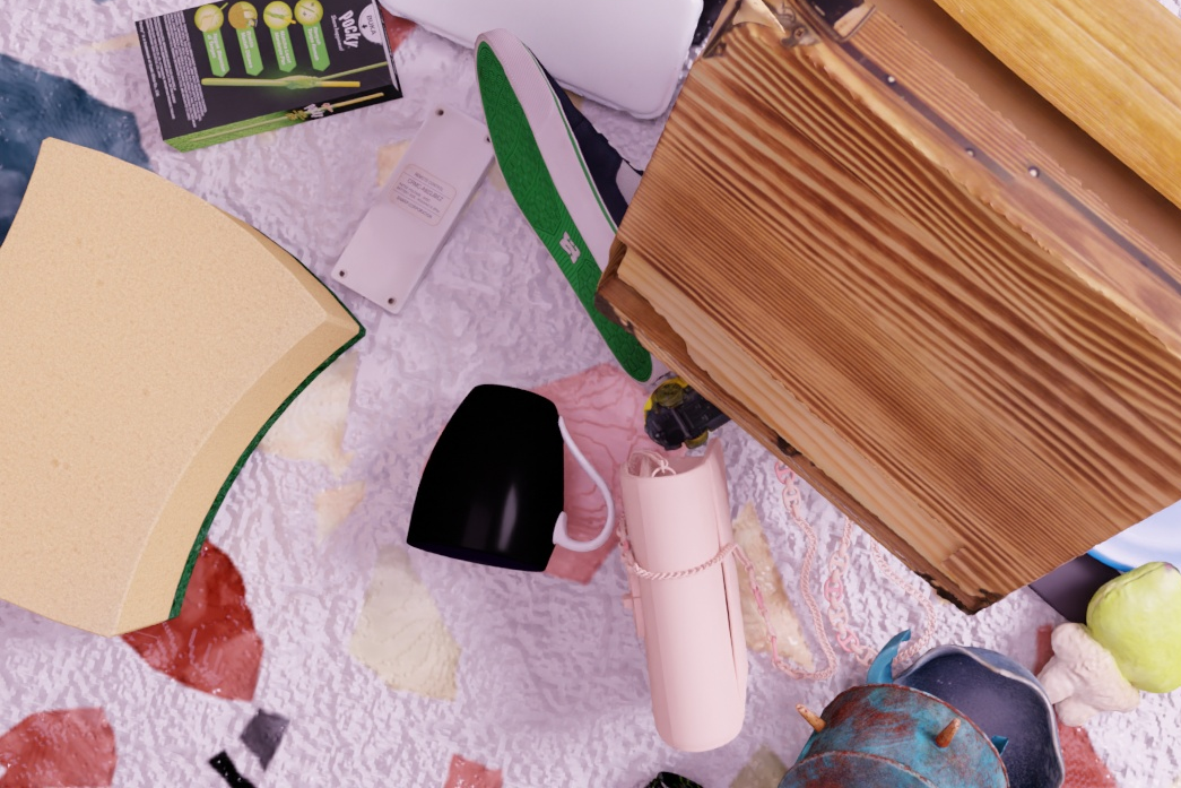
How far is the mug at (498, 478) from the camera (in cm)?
62.3
